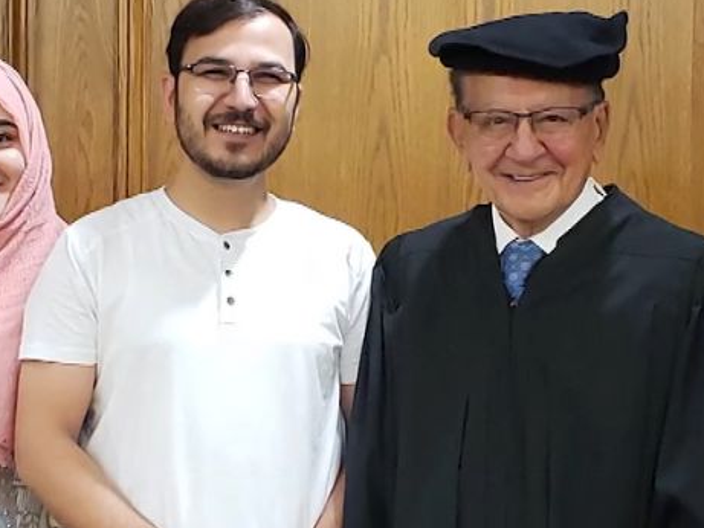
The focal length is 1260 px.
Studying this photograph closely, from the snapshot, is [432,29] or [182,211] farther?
[432,29]

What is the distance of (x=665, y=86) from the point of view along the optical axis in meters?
2.55

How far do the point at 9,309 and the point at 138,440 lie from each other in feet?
1.05

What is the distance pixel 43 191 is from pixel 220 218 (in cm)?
34

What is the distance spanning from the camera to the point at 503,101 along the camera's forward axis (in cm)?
168

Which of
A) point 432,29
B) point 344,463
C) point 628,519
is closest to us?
point 628,519

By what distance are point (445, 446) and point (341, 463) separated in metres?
0.26

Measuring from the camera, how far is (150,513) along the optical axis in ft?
5.92

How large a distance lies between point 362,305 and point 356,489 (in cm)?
30

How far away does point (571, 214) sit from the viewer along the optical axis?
173 cm

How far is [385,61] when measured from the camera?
102 inches

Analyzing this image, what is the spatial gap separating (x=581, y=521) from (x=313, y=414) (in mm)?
442

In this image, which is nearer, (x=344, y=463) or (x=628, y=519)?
(x=628, y=519)

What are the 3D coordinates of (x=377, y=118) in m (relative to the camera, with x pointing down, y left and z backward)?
(-0.30, -0.05, -2.60)

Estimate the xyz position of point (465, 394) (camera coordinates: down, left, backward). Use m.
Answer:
(0.18, -0.15, -1.72)

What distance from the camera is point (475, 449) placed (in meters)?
1.70

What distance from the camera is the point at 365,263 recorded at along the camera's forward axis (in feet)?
6.62

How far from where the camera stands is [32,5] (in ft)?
8.62

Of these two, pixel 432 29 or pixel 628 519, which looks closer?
pixel 628 519

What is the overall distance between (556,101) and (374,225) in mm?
977

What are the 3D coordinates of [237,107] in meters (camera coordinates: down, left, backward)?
(-0.23, 0.17, -1.86)

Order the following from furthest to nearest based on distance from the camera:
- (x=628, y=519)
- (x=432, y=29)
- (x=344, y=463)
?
(x=432, y=29), (x=344, y=463), (x=628, y=519)

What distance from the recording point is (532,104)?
1.68m
